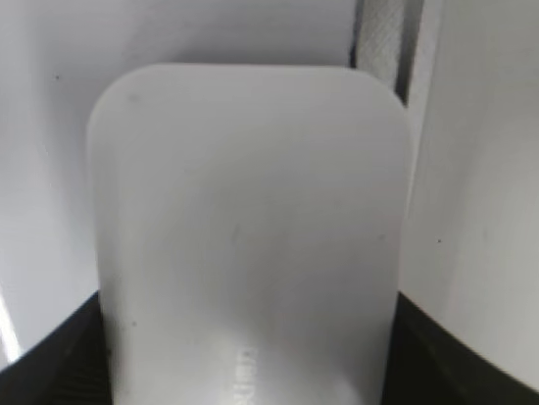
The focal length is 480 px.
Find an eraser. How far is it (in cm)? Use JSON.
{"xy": [247, 243], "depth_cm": 9.2}
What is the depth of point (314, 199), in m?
0.090
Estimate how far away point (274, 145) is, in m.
0.087
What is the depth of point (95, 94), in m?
0.120
